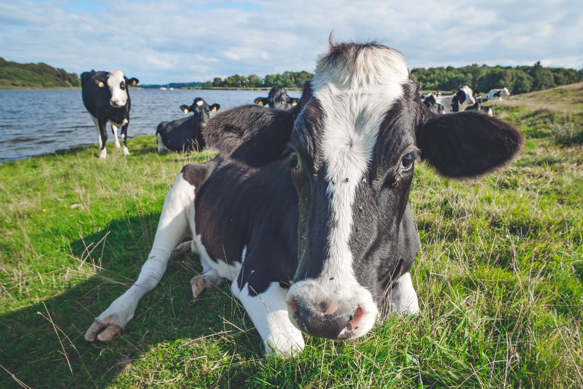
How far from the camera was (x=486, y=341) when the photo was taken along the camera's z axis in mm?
2070

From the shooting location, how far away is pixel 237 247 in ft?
10.4

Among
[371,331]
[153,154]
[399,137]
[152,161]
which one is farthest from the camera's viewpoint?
[153,154]

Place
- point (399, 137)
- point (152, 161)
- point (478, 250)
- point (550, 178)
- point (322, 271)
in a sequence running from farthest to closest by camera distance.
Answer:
1. point (152, 161)
2. point (550, 178)
3. point (478, 250)
4. point (399, 137)
5. point (322, 271)

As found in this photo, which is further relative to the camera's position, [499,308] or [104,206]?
[104,206]

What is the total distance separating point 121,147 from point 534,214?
13777 millimetres

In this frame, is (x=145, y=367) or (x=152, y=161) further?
(x=152, y=161)

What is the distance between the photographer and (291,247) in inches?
90.4

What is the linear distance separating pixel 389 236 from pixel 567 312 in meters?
1.95

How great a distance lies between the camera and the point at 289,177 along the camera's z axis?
9.57 feet

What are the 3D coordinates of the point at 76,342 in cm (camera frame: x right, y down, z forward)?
(-197, 135, 268)

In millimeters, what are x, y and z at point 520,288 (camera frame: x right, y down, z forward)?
(1946, 797, 2490)

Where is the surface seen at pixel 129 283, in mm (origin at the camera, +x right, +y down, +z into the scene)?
(-1885, 1038, 3408)

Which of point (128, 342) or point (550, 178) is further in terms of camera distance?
point (550, 178)

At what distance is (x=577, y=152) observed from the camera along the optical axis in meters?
6.70

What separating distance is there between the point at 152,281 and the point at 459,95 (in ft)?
73.0

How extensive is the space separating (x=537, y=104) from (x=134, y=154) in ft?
84.6

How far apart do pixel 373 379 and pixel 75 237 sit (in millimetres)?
4597

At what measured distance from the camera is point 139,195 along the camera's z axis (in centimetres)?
553

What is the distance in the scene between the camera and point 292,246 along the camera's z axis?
229 cm

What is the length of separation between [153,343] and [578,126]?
11.7 m

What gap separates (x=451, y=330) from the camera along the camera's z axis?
220 cm

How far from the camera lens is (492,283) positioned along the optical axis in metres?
2.57
